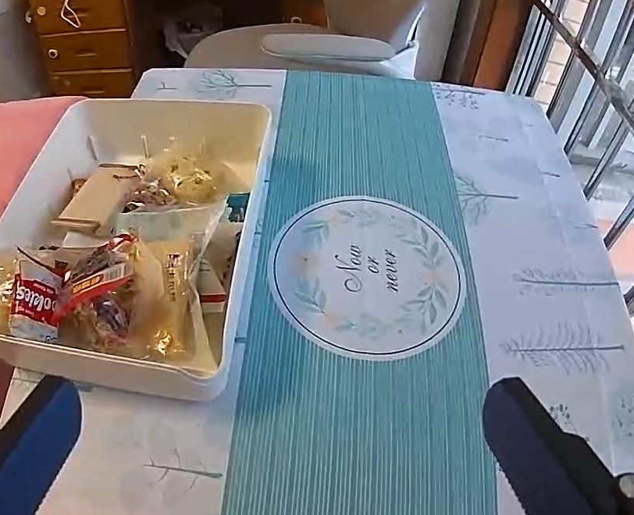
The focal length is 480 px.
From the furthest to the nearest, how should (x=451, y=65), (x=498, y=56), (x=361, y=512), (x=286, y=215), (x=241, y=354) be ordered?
(x=451, y=65)
(x=498, y=56)
(x=286, y=215)
(x=241, y=354)
(x=361, y=512)

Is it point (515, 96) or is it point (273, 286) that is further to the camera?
point (515, 96)

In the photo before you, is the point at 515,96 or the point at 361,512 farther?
the point at 515,96

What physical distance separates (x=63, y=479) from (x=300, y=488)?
204 millimetres

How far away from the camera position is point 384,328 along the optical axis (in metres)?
0.46

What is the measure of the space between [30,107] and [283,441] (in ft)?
2.80

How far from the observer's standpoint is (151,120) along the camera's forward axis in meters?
0.53

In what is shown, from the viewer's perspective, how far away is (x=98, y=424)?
377 mm

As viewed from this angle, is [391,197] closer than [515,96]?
Yes

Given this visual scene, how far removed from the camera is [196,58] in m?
1.09

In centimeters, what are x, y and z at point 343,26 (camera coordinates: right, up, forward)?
(7.4, 58.0, 111.5)

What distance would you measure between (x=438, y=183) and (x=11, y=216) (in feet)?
1.61

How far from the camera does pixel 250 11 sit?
1.67 metres

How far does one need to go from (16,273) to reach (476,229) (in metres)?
0.48

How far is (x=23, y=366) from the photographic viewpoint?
383mm

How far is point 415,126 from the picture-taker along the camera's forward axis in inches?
25.94

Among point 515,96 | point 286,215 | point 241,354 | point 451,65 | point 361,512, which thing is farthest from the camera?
point 451,65

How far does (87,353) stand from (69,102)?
0.71 metres

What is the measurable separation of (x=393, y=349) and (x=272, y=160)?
284 mm

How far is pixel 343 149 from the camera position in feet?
2.02

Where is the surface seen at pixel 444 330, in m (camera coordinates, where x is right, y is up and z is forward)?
(0.127, -0.072, 0.464)

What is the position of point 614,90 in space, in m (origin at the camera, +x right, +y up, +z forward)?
(0.529, 0.286, 0.692)

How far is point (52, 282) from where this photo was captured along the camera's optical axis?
0.38 m
